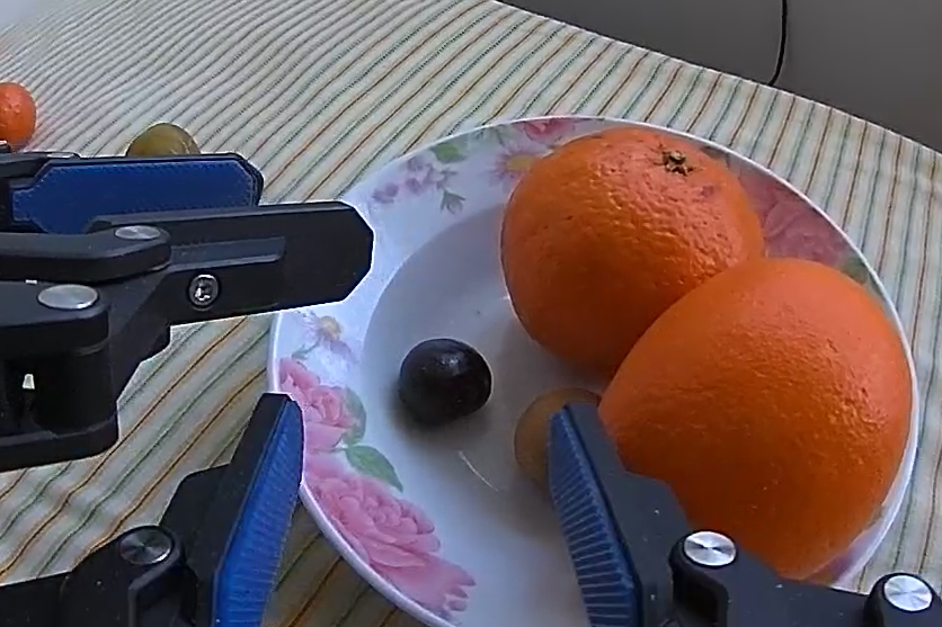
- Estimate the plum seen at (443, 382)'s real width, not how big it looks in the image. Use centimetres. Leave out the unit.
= 2.5
